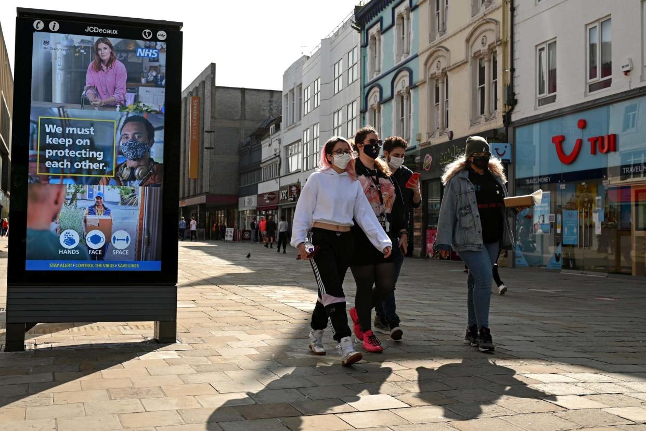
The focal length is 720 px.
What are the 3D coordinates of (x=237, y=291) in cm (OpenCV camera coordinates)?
(-135, 119, 1133)

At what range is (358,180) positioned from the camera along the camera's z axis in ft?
19.1

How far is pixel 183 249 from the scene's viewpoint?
32906 mm

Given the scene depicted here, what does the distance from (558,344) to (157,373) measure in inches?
145

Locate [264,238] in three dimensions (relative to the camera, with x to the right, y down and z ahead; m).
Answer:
(-3.68, 1.42, 45.31)

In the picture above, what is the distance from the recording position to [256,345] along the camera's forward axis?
6.14m

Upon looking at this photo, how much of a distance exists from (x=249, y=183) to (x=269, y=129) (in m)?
5.28

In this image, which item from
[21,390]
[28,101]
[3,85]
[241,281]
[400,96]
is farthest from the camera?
[3,85]

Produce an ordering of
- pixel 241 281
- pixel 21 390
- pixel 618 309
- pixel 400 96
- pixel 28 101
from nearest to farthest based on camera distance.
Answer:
1. pixel 21 390
2. pixel 28 101
3. pixel 618 309
4. pixel 241 281
5. pixel 400 96

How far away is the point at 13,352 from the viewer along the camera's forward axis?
5691mm

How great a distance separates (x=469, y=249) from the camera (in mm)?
6078

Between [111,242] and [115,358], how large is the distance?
3.35 feet

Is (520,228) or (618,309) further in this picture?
(520,228)

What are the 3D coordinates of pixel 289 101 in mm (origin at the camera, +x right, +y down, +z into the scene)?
(-2297, -7781, 49281)

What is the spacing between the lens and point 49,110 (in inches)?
230

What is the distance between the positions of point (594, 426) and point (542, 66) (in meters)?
17.5

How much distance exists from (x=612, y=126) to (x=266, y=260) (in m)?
11.1

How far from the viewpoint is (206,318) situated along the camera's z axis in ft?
25.9

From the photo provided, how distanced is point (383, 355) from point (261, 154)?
52867 mm

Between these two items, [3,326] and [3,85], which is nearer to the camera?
[3,326]

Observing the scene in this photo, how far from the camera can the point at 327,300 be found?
18.0 ft

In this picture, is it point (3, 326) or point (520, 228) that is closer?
point (3, 326)

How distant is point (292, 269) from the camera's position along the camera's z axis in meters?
17.8
